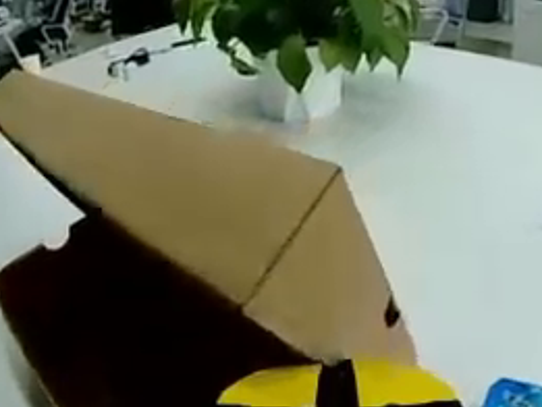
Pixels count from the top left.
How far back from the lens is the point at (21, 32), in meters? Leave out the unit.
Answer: 4.461
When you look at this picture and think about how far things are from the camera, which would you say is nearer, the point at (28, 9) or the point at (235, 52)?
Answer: point at (235, 52)
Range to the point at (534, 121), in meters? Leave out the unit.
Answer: 0.609
